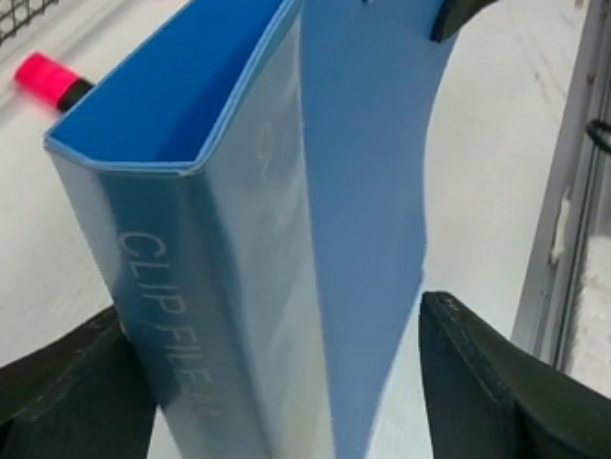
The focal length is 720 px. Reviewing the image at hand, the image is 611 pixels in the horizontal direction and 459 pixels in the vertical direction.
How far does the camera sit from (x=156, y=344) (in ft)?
0.390

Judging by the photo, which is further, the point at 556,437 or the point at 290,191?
the point at 290,191

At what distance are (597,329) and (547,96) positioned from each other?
0.219m

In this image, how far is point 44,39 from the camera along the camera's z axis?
1.522 ft

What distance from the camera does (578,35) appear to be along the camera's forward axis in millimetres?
661

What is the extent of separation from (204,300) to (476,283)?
0.379 metres

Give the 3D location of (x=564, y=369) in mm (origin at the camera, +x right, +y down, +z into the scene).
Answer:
(163, 88, 448)

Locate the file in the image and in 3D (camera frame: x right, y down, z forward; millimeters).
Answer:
(279, 232), at (-4, 0, 127)

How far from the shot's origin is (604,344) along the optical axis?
0.463 meters

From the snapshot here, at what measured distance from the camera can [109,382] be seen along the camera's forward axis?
111 millimetres

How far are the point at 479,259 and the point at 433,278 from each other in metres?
0.042

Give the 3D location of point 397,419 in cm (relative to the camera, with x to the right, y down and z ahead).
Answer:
(5.1, 10.5, 39.7)

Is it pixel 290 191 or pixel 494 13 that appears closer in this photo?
pixel 290 191

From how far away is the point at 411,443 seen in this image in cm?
39.3

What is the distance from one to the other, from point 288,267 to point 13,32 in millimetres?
390

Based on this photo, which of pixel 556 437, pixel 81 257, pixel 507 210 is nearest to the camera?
pixel 556 437

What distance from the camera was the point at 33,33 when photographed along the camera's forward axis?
46.4 cm

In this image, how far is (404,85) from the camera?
23.0 centimetres
